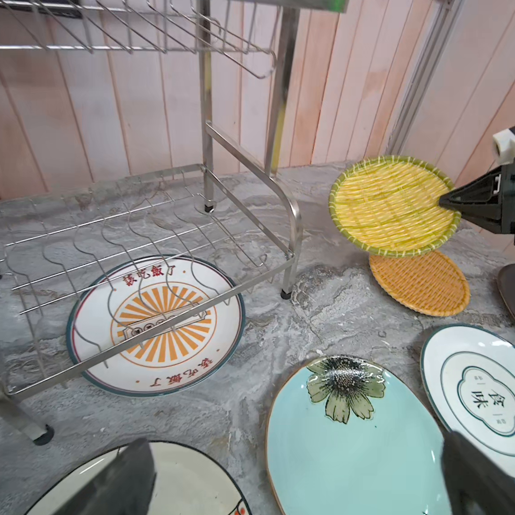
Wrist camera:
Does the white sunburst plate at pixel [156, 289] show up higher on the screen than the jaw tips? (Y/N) Y
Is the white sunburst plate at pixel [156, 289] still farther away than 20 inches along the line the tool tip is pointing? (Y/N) N
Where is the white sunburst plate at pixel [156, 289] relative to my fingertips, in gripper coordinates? left: 7.7 inches, down: 4.6 inches and forward: 12.0 inches
